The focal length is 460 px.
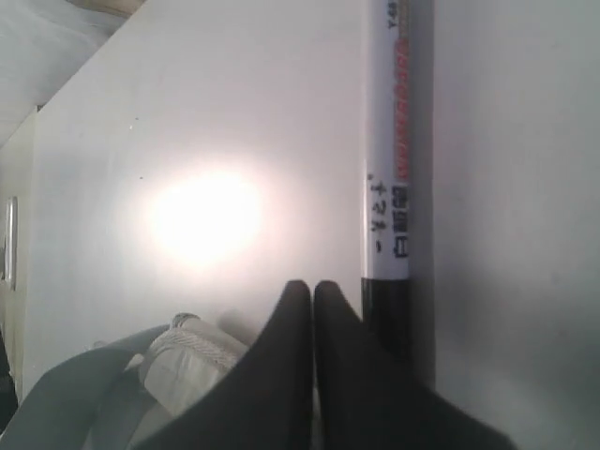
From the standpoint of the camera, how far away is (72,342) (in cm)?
47.4

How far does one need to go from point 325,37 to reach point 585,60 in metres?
0.096

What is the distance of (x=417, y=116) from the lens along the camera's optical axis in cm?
13.5

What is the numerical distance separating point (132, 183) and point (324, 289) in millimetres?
282

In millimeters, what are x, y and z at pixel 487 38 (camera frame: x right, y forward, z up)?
(48, 119, 42)

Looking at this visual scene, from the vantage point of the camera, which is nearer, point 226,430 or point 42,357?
point 226,430

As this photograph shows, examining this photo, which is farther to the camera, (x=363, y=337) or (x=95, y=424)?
(x=95, y=424)

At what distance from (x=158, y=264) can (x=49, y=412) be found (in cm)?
9.8

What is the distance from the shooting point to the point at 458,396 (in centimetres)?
11.6

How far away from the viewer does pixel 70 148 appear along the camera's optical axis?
571mm

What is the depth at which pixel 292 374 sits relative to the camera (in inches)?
3.00

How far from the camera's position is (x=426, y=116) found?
0.133 m

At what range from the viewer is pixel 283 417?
63 mm

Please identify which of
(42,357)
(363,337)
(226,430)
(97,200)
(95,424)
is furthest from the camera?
(42,357)

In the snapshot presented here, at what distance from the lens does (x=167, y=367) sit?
0.668ft

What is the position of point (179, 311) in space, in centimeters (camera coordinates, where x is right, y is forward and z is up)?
(-6.8, 26.4, -6.1)

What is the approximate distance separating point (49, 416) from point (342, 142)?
0.648ft

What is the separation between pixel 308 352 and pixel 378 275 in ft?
0.140

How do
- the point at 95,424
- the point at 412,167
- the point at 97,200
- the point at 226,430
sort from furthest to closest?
1. the point at 97,200
2. the point at 95,424
3. the point at 412,167
4. the point at 226,430

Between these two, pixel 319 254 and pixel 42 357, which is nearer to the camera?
pixel 319 254

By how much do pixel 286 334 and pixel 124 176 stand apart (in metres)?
0.322

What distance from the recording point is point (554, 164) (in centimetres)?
10.3

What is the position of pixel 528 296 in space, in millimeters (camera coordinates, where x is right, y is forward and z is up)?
(52, 105, -21)
